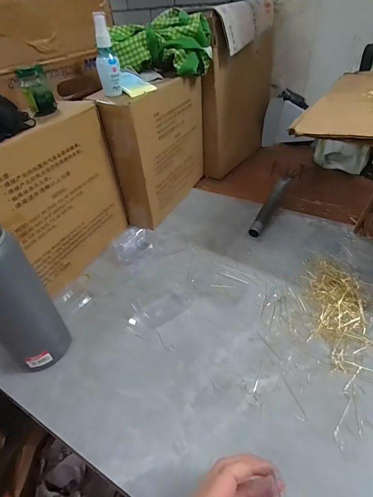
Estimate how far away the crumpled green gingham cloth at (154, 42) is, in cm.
61.9
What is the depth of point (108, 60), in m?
0.497
